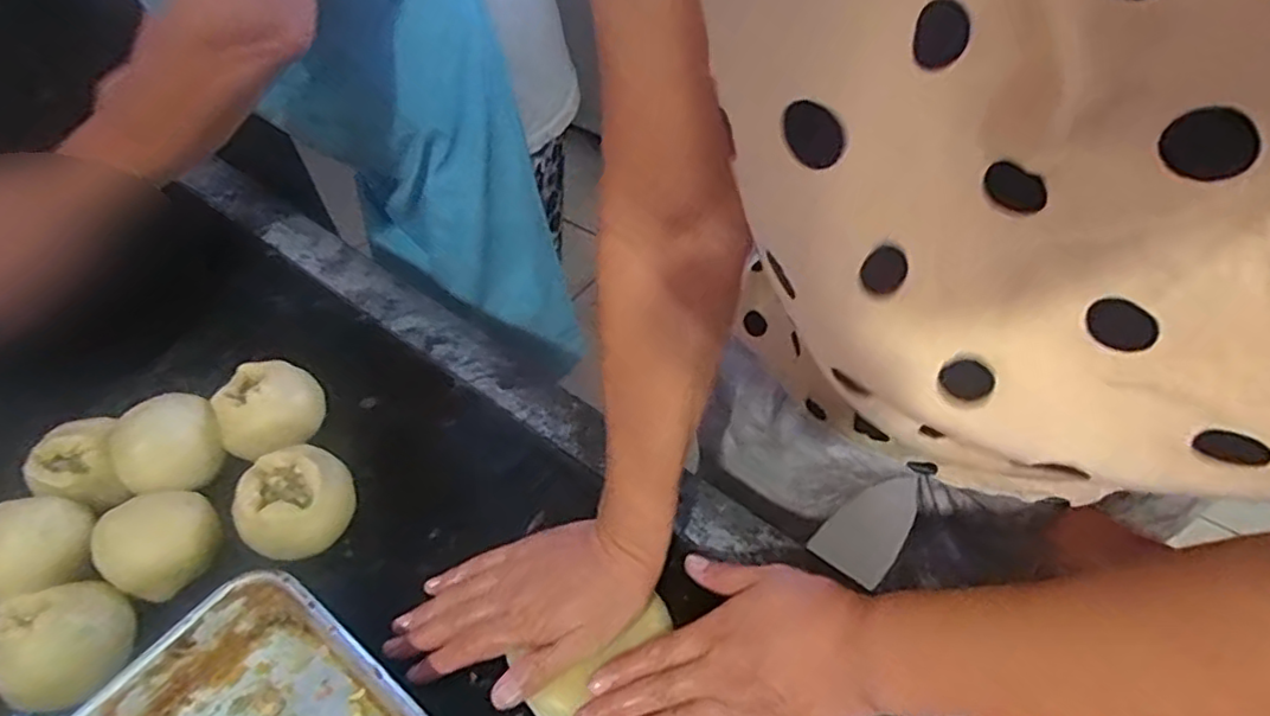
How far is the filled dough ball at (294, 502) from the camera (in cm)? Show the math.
Endpoints: (231, 504), (357, 504)
Actual span ≈ 9.0 cm
Apparent span = 357 − 231 = 126 px
Focal length ≈ 710 px
Distance = focal length × actual span ÷ apparent span = 710 × 9.0 ÷ 126 = 50.7 cm
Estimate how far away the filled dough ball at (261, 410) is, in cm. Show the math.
Endpoints: (210, 403), (326, 403)
Actual span ≈ 9.2 cm
Apparent span = 326 − 210 = 116 px
Distance = focal length × actual span ÷ apparent span = 710 × 9.2 ÷ 116 = 56.3 cm
